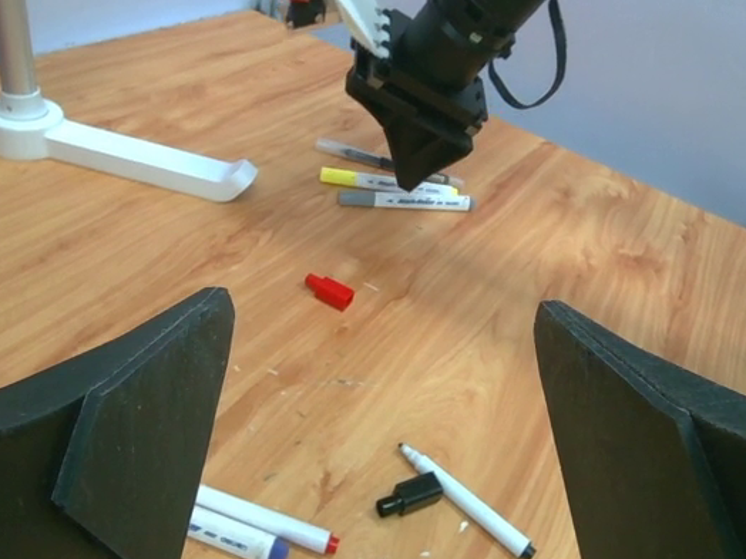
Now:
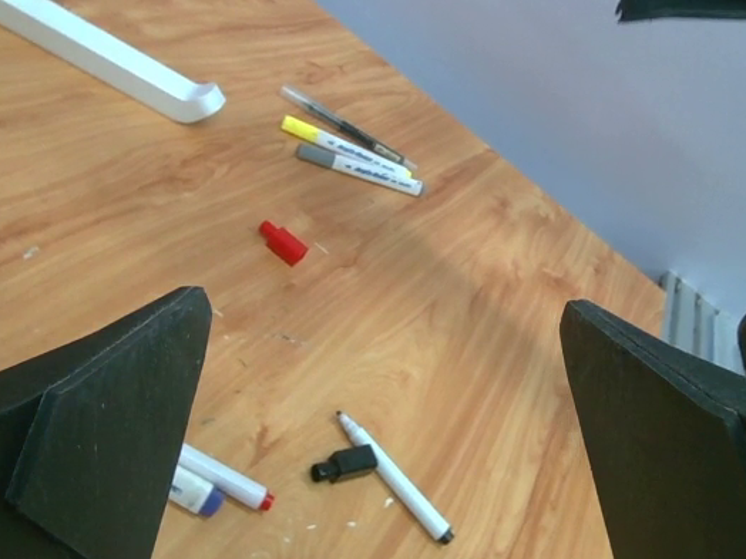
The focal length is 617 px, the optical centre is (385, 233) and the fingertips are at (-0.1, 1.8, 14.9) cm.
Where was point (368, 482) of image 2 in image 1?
[438, 509]
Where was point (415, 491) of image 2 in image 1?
[488, 510]
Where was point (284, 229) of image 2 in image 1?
[329, 278]
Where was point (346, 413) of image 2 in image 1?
[408, 444]
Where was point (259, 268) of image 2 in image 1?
[310, 319]
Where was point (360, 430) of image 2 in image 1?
[424, 458]
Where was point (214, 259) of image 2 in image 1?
[265, 321]
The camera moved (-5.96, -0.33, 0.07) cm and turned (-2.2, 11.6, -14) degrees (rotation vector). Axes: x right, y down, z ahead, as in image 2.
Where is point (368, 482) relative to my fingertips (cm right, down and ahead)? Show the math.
Match in image 1: (438, 509)
Lens distortion: small
Corrected for the turn = (438, 509) rotated by (2.2, -11.6, 14) degrees = (248, 474)
Shift in x = 248 - 368 = -120 px
Pixels from centre = 248 - 385 = -137 px
Depth = (focal length * move right - pixels from centre * move ahead) / shift = (617 * (-5.96) - (-137) * 0.07) / (-120) = (-3677.32 - (-9.59)) / (-120) = -3667.73 / (-120) = 30.6 cm
Right of the camera = (x - centre x) * depth / focal length = (368 - 385) * 30.6 / 617 = -0.8 cm
Down from the camera = (y - centre y) * depth / focal length = (482 - 233) * 30.6 / 617 = 12.3 cm
Offset = (right, down, depth) - fingertips = (-0.8, 12.3, 30.6) - (-0.1, 1.8, 14.9) = (-0.7, 10.5, 15.7) cm
Would the fingertips close on that exact spot? no
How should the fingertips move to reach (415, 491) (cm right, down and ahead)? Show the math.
Match in image 1: (488, 510)
Lens distortion: small
Corrected for the turn = (488, 510) rotated by (2.2, -11.6, 14) degrees = (297, 483)
Shift in x = 297 - 415 = -118 px
Pixels from centre = 297 - 385 = -88 px
Depth = (focal length * move right - pixels from centre * move ahead) / shift = (617 * (-5.96) - (-88) * 0.07) / (-118) = (-3677.32 - (-6.16)) / (-118) = -3671.16 / (-118) = 31.1 cm
Right of the camera = (x - centre x) * depth / focal length = (415 - 385) * 31.1 / 617 = 1.5 cm
Down from the camera = (y - centre y) * depth / focal length = (491 - 233) * 31.1 / 617 = 13.0 cm
Offset = (right, down, depth) - fingertips = (1.5, 13.0, 31.1) - (-0.1, 1.8, 14.9) = (1.6, 11.2, 16.2) cm
Would the fingertips close on that exact spot? no
